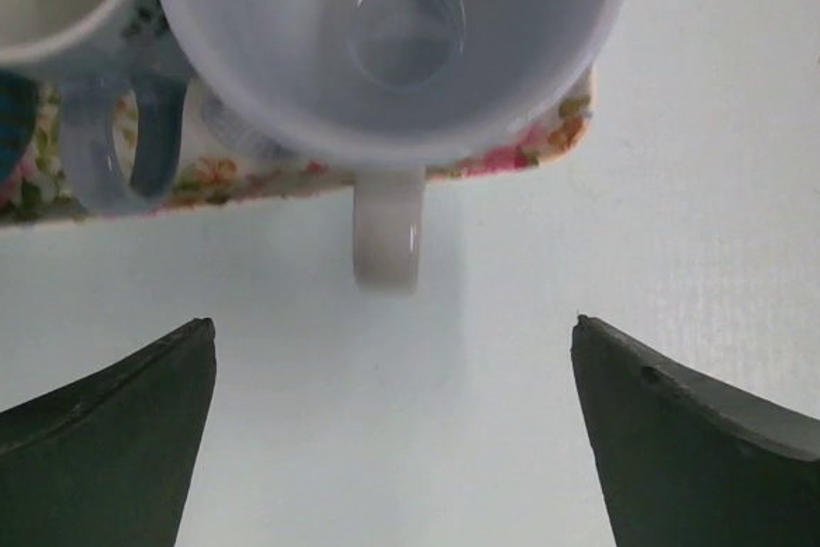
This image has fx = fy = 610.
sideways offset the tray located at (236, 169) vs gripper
left: 2.1 inches

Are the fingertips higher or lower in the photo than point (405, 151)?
lower

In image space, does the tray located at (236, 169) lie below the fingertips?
no

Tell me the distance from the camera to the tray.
8.1 inches

